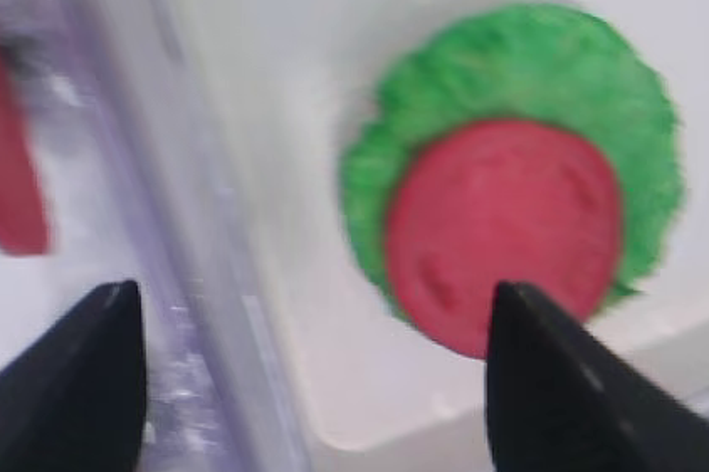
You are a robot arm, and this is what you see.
What is the depth gap between the gripper fingertips and the red tomato slice at (509, 199), along the approach direction only?
[A] 13.4 cm
[B] 22.1 cm
=> A
Looking down from my wrist, is the red tomato slice at (509, 199) off to my left?
[A] No
[B] Yes
=> A
